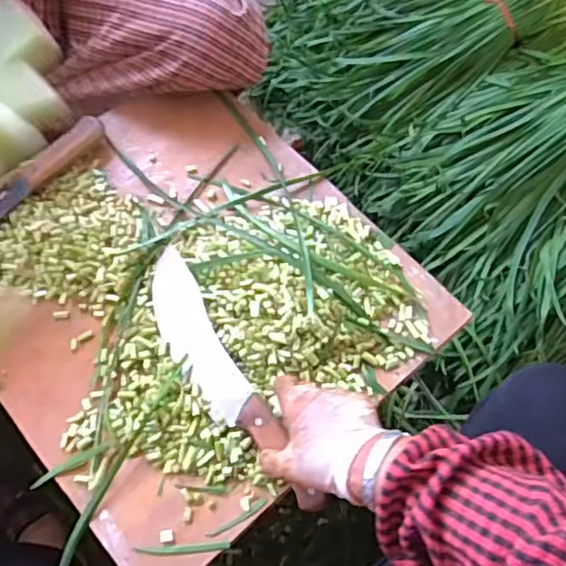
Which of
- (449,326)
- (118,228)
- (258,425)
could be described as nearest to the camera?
(258,425)

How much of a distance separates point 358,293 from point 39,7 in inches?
22.37

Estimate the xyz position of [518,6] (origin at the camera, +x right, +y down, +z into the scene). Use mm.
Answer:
(358, -420, 866)

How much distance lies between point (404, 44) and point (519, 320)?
479mm

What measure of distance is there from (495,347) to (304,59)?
0.583m

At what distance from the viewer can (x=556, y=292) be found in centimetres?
76.4

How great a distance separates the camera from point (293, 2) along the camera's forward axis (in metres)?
1.070

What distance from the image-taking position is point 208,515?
1.896 feet

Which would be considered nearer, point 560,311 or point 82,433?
point 82,433

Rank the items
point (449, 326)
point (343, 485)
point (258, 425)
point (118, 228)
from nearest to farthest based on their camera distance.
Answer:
point (343, 485) < point (258, 425) < point (449, 326) < point (118, 228)

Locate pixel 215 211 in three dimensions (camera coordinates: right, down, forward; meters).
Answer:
(-0.074, -0.083, 0.709)

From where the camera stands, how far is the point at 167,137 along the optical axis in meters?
0.777

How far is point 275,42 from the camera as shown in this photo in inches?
42.03

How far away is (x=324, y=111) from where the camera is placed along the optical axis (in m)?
0.989

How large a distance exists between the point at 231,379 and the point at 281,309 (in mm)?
85

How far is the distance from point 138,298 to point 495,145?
528 mm

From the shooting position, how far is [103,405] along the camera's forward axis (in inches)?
24.54

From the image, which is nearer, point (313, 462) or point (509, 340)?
point (313, 462)

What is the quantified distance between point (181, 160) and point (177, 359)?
263mm

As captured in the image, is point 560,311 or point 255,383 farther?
point 560,311

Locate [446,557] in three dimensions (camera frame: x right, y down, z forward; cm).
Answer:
(10.8, 18.0, 38.5)

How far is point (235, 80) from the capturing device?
731mm

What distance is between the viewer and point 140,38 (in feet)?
2.421
